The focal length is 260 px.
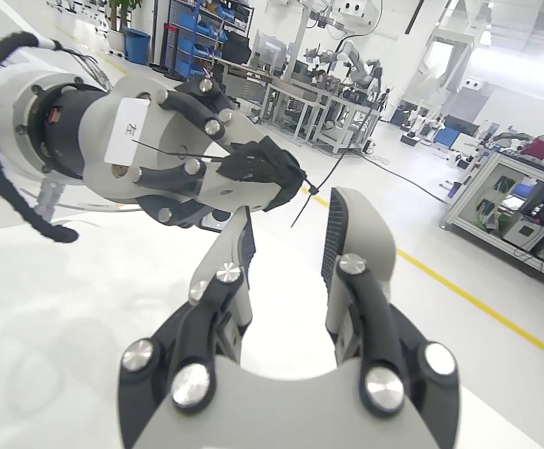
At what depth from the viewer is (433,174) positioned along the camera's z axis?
4.546 metres

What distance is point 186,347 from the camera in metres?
0.068

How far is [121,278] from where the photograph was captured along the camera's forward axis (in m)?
0.359

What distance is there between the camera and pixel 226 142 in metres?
0.134

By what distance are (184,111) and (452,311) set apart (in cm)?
203.4

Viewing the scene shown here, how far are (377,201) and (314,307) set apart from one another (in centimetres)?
267.5

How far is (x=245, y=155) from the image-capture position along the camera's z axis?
0.355 ft

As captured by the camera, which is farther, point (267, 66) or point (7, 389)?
point (267, 66)

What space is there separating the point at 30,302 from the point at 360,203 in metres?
0.371

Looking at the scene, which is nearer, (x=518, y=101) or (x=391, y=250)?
(x=391, y=250)

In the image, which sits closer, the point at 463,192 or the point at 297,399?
the point at 297,399

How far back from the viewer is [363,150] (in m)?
4.372

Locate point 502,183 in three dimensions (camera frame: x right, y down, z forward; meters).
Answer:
(2.339, -0.420, 2.378)

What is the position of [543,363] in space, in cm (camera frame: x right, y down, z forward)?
(164.5, 83.1, 148.2)

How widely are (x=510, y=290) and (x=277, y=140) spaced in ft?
9.895

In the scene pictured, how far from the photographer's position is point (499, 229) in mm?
2495

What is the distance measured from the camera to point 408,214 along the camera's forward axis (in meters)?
2.759
